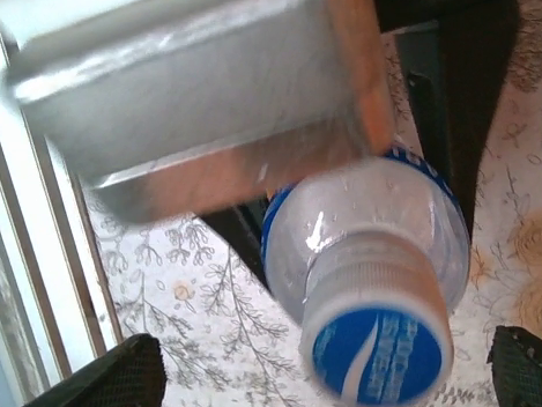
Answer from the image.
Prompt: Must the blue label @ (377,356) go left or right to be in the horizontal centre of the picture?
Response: left

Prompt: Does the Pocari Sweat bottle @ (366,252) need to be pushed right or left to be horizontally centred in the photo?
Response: left

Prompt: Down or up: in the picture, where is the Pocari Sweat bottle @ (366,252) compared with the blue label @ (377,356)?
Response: up

